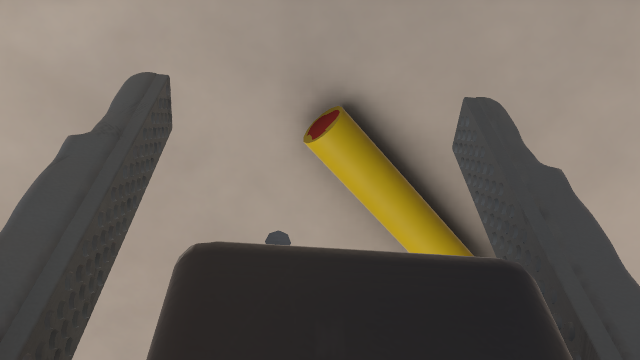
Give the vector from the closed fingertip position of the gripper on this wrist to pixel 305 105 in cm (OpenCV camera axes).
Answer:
(-0.5, -1.1, 6.8)

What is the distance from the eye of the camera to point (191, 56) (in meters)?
0.224

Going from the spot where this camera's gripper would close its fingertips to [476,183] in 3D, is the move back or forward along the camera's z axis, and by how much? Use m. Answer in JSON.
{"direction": "back", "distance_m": 0.021}

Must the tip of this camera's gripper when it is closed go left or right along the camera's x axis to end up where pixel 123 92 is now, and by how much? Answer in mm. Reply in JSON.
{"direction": "left", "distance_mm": 48}

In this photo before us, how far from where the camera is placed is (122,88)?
0.494 ft

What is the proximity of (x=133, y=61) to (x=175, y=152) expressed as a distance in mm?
41

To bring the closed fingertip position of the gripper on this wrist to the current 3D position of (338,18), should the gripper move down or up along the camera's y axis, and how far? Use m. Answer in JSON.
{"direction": "up", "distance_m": 0.040}

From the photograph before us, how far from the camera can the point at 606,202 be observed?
0.860 ft

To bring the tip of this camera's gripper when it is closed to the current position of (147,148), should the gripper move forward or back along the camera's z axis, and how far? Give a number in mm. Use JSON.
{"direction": "back", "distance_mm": 29}

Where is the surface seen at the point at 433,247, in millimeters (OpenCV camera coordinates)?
(48, 28, 248)

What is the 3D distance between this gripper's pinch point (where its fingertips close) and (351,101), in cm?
7.0

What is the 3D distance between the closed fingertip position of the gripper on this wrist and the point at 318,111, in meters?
0.070

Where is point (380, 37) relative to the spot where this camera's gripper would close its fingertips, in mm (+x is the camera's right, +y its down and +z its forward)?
(24, -34, 53)

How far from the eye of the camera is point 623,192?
260 mm

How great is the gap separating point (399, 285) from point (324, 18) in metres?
0.182

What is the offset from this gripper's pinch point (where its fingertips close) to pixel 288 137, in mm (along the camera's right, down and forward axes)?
(-12, 2, 75)

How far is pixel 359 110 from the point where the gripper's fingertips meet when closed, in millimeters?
72

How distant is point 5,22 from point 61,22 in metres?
0.020

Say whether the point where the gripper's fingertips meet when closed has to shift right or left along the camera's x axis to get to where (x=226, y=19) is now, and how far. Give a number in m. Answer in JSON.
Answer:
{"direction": "left", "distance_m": 0.033}

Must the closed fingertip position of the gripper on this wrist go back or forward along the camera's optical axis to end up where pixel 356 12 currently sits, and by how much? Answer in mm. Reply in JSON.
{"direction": "forward", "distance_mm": 48}
